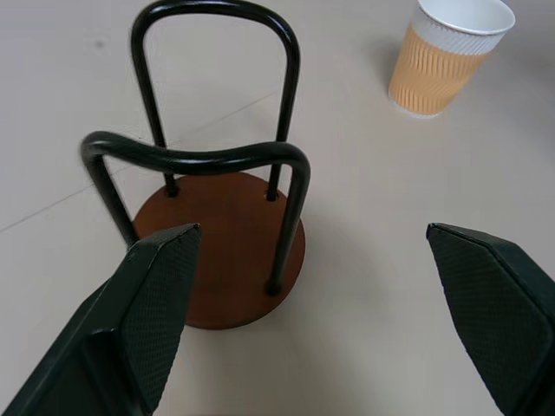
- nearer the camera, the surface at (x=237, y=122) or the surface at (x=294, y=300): the surface at (x=294, y=300)
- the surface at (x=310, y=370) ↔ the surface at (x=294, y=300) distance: 3.9 cm
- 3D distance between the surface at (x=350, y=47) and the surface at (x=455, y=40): 14.3 cm
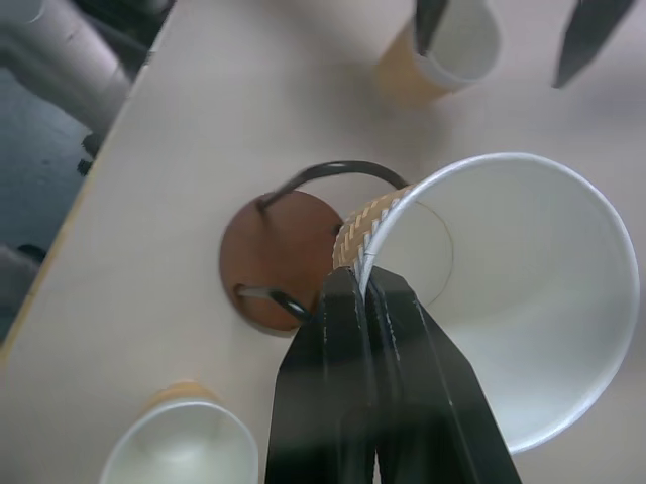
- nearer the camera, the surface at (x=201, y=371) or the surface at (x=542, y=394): the surface at (x=542, y=394)
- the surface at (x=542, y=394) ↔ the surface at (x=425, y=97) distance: 26.2 cm
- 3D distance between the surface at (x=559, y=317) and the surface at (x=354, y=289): 6.7 cm
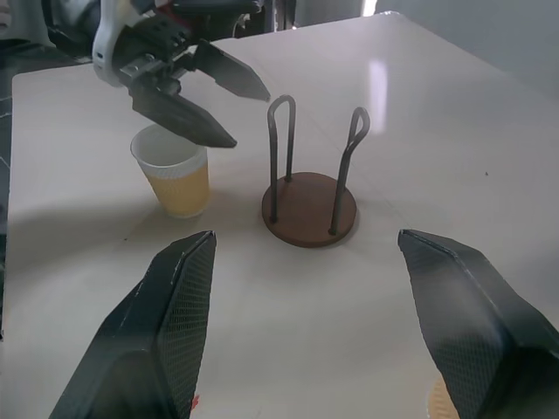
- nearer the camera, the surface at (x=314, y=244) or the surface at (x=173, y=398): the surface at (x=173, y=398)
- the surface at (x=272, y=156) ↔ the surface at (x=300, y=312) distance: 15.2 cm
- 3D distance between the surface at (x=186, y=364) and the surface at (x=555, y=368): 6.7 cm
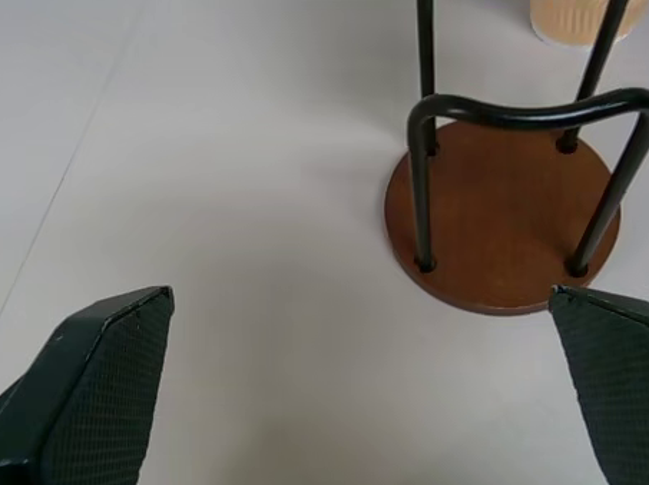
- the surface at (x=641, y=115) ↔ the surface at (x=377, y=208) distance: 14.3 cm
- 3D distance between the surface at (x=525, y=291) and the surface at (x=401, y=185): 7.8 cm
